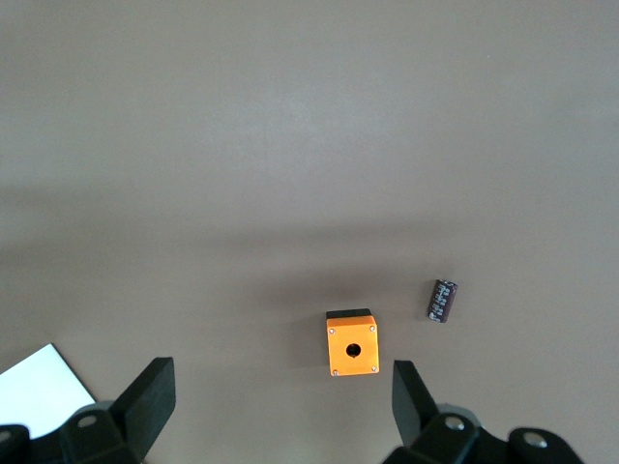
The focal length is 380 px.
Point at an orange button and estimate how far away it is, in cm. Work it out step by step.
Position in the image: (351, 335)
Opposite edges: (351, 317), (355, 374)
Apparent size = √((355 - 351)² + (374 - 317)²) = 57 px
Actual size ≈ 8.4 cm
Distance = focal length · actual size / apparent size = 380 · 8.4 / 57 = 56.0 cm
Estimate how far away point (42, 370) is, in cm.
57.4
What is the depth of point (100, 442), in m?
0.096
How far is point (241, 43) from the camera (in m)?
0.534
